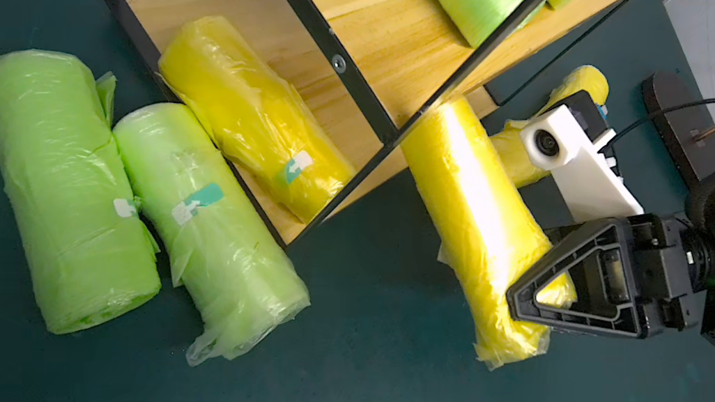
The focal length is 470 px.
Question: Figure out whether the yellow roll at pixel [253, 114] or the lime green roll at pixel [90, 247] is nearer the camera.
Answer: the lime green roll

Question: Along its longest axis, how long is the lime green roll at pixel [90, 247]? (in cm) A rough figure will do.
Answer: 13cm

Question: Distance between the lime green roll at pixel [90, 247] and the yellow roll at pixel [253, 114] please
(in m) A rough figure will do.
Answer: 0.11m

